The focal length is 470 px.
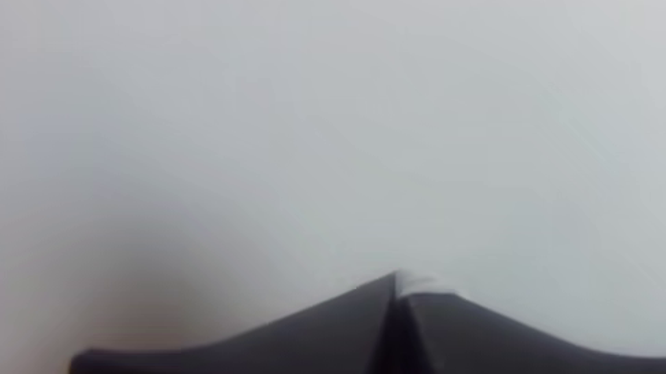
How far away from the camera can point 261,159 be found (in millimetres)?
374

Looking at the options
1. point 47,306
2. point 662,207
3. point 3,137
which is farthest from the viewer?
point 47,306

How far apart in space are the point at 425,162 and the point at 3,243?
49.6 cm

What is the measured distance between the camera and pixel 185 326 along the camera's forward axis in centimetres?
44.8

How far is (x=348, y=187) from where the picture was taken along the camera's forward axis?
36.8 centimetres

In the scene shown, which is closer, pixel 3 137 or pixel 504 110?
pixel 504 110

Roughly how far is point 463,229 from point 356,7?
0.617ft

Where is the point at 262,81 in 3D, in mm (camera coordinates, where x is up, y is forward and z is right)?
(79, 348, -54)

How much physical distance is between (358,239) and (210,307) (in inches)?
6.55

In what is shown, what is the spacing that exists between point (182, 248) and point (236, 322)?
86mm

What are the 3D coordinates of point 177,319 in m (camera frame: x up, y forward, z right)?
(-0.134, 0.447, -0.160)

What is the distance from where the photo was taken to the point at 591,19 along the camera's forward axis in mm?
284

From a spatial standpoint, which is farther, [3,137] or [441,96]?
[3,137]

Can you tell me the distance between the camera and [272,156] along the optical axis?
1.219 feet

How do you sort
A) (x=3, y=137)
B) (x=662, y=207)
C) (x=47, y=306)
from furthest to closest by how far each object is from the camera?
1. (x=47, y=306)
2. (x=3, y=137)
3. (x=662, y=207)

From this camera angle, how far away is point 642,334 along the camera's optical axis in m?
0.36

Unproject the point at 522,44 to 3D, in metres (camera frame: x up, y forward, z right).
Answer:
(0.101, 0.302, 0.132)

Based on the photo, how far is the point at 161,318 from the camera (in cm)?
45.1

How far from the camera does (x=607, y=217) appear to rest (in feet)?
1.08

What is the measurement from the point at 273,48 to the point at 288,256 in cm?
17.3

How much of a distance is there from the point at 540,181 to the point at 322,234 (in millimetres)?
179

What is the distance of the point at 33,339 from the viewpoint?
1.720 ft
